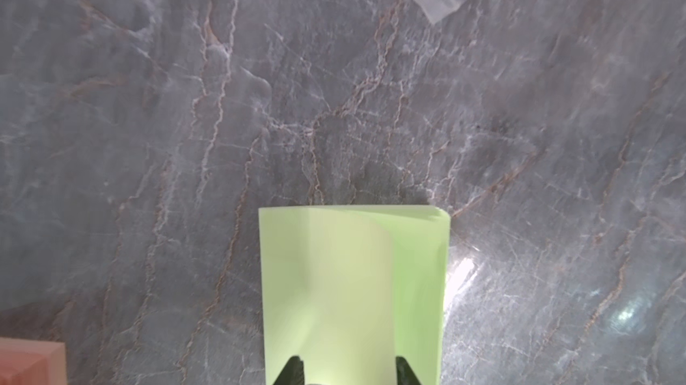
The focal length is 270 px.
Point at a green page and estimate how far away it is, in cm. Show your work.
Position in the image: (335, 294)
Edges: (264, 334), (441, 334)
Size in pixels = 441 - 264 = 177 px
Physical size ≈ 8.2 cm
Depth = focal length * physical size / size in pixels = 270 * 8.2 / 177 = 12.5 cm
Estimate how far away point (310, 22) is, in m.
0.107
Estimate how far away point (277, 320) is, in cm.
12.4
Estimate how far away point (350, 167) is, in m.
0.115
